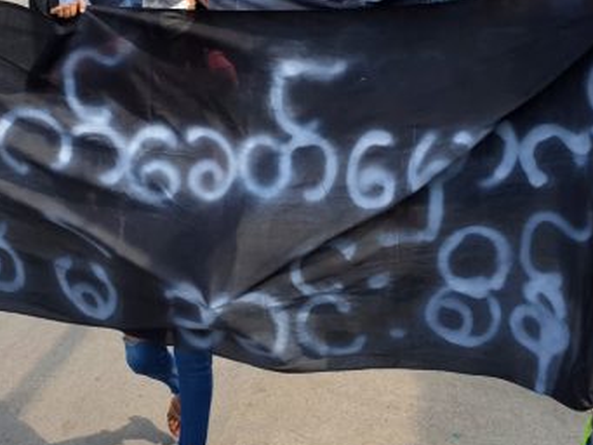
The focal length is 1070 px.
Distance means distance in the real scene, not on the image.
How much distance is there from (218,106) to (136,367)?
3.51 ft

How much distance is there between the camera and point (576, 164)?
3.15 m

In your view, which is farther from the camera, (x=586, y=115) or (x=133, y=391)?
(x=133, y=391)

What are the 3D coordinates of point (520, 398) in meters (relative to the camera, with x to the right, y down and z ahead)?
(0.93, 0.73, 4.54)

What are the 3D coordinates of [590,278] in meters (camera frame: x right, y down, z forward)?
(0.84, 0.16, 3.14)

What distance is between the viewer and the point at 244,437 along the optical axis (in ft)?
13.5

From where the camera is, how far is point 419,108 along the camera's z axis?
3246mm

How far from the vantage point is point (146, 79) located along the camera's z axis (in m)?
3.42

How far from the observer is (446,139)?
323 centimetres

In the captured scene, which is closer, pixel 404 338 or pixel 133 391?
pixel 404 338

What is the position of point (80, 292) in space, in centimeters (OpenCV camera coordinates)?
(-72, 24, 355)

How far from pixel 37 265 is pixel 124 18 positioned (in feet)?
2.88

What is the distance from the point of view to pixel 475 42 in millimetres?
3197

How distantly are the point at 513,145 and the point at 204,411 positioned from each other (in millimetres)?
1312

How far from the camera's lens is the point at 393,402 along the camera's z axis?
446 centimetres

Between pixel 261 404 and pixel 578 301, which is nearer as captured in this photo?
pixel 578 301

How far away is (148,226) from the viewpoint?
3.46 meters

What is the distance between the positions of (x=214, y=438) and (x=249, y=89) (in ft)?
4.79

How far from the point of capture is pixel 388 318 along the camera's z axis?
3.38 m

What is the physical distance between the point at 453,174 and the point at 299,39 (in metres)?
0.63

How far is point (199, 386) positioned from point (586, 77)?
1.53m
